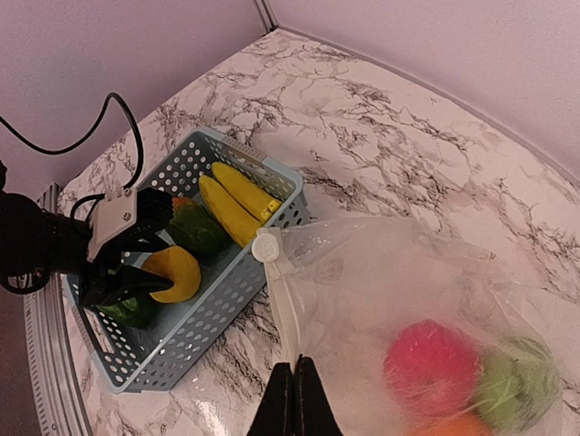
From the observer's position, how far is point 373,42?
509 millimetres

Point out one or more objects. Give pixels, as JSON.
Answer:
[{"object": "clear zip-top bag", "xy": [410, 282]}, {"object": "white slider", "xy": [266, 245]}]

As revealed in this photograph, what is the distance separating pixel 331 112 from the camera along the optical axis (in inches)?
18.66

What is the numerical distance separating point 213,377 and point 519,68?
523mm

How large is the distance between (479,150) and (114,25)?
2.497ft

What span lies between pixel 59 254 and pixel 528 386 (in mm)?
441

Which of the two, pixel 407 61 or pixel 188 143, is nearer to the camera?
pixel 188 143

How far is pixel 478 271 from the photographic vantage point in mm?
277

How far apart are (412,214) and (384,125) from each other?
153 millimetres

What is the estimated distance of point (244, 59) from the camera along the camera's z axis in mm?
664

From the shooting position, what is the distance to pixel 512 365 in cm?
21.5

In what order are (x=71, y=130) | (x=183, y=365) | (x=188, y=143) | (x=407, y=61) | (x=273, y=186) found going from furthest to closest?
(x=71, y=130) > (x=407, y=61) > (x=188, y=143) > (x=273, y=186) > (x=183, y=365)

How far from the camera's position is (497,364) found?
0.730ft

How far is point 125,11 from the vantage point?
544mm

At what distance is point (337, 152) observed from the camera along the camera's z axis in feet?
1.40

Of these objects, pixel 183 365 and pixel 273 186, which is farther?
pixel 273 186

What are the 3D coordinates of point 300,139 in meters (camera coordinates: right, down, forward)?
(0.017, -0.118, 0.462)

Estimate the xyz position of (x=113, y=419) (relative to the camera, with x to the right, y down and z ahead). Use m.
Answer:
(-0.231, 0.265, 0.312)
